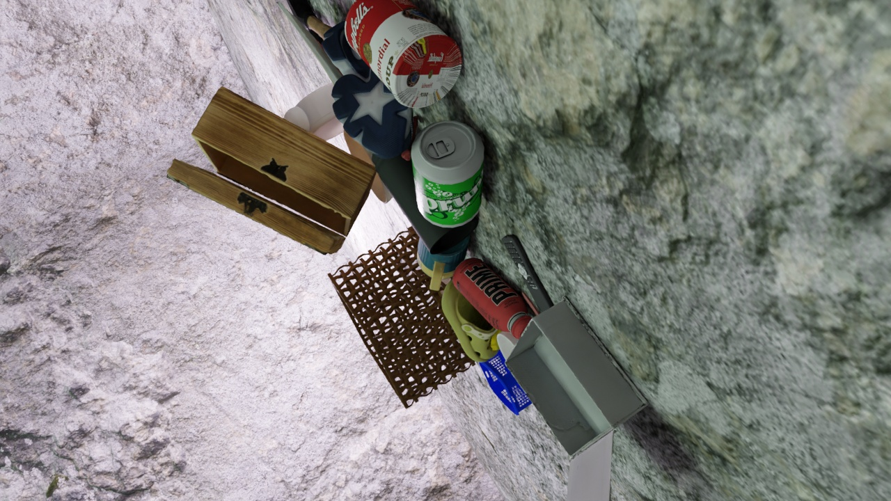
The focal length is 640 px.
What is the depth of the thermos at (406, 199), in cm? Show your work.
Edges: (373, 155), (447, 250)
True size across the line of sight ≈ 18.5 cm
Size in pixels = √((447 − 373)² + (250 − 155)²) = 120 px
Depth = focal length × true size ÷ size in pixels = 640 × 18.5 ÷ 120 = 98.7 cm
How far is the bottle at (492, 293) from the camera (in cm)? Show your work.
Edges: (458, 265), (525, 328)
True size across the line of sight ≈ 14.0 cm
Size in pixels = √((525 − 458)² + (328 − 265)²) = 92 px
Depth = focal length × true size ÷ size in pixels = 640 × 14.0 ÷ 92 = 97.4 cm
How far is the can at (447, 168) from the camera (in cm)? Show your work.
Edges: (447, 120), (447, 228)
True size across the line of sight ≈ 13.6 cm
Size in pixels = 228 − 120 = 108 px
Depth = focal length × true size ÷ size in pixels = 640 × 13.6 ÷ 108 = 80.6 cm
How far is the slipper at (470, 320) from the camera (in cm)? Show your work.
Edges: (441, 299), (494, 355)
True size across the line of sight ≈ 13.8 cm
Size in pixels = √((494 − 441)² + (355 − 299)²) = 77 px
Depth = focal length × true size ÷ size in pixels = 640 × 13.8 ÷ 77 = 114.7 cm
